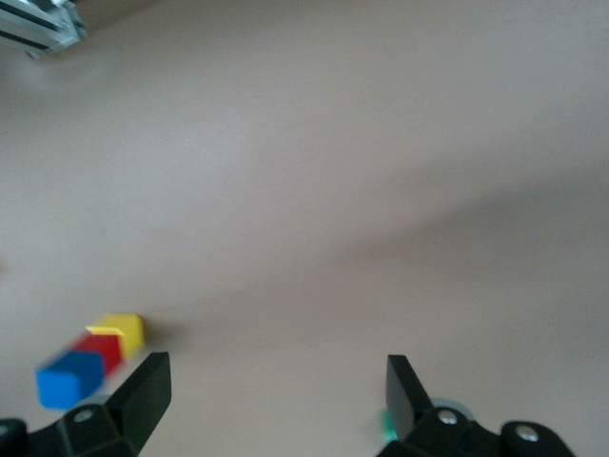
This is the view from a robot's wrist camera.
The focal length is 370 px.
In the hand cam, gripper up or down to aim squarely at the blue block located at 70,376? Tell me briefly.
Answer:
Down in the wrist-cam view.
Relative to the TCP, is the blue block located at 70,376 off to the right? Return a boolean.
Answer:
false
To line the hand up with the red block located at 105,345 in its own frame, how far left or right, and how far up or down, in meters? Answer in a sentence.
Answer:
It's 0.257 m left and 0.132 m down in the gripper's frame.
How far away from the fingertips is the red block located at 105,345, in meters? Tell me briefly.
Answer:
0.428 m in a straight line.
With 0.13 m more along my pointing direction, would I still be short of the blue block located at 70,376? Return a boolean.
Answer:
true
